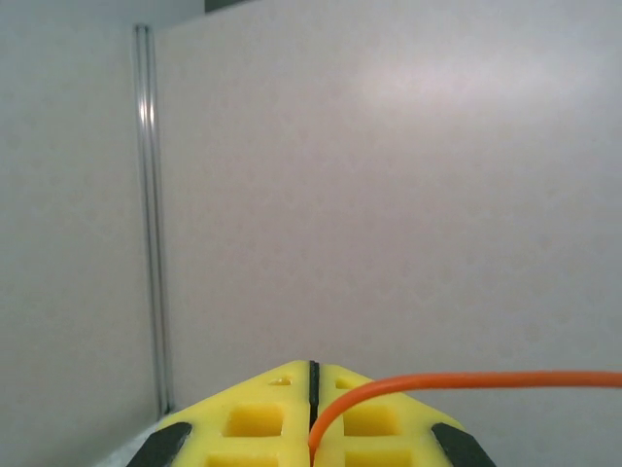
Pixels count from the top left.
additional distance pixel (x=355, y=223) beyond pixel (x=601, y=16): 20.9 centimetres
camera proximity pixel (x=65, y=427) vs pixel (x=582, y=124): pixel (x=582, y=124)
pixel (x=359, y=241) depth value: 66.1 centimetres
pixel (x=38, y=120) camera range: 69.4 centimetres
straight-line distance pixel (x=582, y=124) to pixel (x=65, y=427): 108.3 centimetres
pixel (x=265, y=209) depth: 75.2 centimetres
